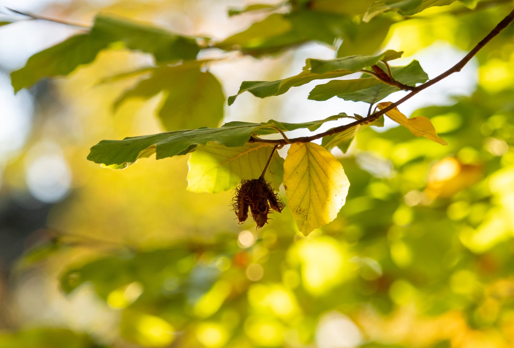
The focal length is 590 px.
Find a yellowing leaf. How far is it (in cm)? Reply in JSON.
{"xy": [231, 167], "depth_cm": 31.4}
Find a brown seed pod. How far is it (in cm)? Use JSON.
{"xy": [256, 200], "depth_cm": 31.1}
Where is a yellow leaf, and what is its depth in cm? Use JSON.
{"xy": [313, 186], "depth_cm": 29.7}
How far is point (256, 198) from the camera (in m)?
0.311
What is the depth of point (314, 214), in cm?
30.0
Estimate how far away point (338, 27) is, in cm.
39.6
